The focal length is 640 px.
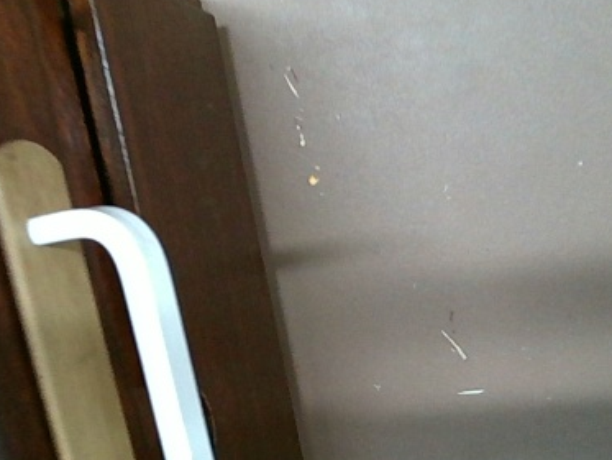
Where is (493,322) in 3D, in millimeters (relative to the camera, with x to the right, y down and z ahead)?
(84, 42, 290)

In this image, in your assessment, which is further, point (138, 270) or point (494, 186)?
point (494, 186)

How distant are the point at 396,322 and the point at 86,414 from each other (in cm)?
16.9

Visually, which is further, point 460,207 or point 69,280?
point 460,207

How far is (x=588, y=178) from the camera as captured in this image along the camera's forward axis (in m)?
0.271

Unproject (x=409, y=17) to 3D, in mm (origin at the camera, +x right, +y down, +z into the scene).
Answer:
(44, -91, 282)

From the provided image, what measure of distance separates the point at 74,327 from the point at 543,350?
8.13 inches

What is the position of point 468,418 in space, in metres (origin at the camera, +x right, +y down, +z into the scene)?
(0.076, 0.089, 0.298)

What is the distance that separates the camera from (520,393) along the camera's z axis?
0.952 ft

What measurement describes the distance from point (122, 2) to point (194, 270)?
0.313ft

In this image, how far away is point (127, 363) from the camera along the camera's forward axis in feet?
0.611

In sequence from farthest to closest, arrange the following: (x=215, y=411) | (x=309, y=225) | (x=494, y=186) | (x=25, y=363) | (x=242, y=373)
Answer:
(x=309, y=225)
(x=494, y=186)
(x=242, y=373)
(x=215, y=411)
(x=25, y=363)

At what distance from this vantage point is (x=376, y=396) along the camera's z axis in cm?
30.9

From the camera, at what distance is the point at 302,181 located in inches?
12.01

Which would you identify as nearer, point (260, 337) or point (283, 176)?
point (260, 337)

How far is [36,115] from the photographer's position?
0.176m

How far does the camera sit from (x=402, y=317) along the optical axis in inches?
11.82

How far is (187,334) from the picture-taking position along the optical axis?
21.9cm

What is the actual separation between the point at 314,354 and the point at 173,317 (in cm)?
16.4

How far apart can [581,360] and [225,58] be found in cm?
21.3

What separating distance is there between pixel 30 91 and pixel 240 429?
0.484 ft

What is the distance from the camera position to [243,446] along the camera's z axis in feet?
0.810

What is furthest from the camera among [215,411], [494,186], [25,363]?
[494,186]
